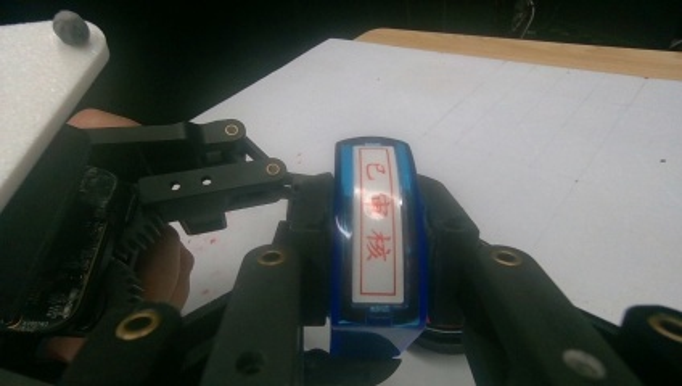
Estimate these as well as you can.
The blue stamp near (378, 242) or the point at (180, 325), farther from camera? Reply in plain English.
Answer:
Measured from the camera, the farther of the blue stamp near (378, 242) and the point at (180, 325) is the blue stamp near (378, 242).
Estimate the depth separation of the point at (266, 134) relative to the point at (68, 324). Reply in plain English.
Answer:
The depth of the point at (266, 134) exceeds that of the point at (68, 324) by 0.272 meters.
Depth to the point at (415, 98), please. Reply in plain English.
Answer:
The point at (415, 98) is at a depth of 0.350 meters.
Estimate how far from the lens the point at (373, 73) is. Reply in plain English.
Answer:
Relative to the camera, the point at (373, 73) sits at a depth of 0.414 meters.
What is the depth value of the point at (42, 195)? Reply in plain English.
Answer:
Looking through the camera, the point at (42, 195) is about 0.093 meters away.
In this picture, how far from the camera is the point at (234, 296)? Reply in plain English.
Answer:
From where the picture was taken, the point at (234, 296) is about 0.061 meters away.
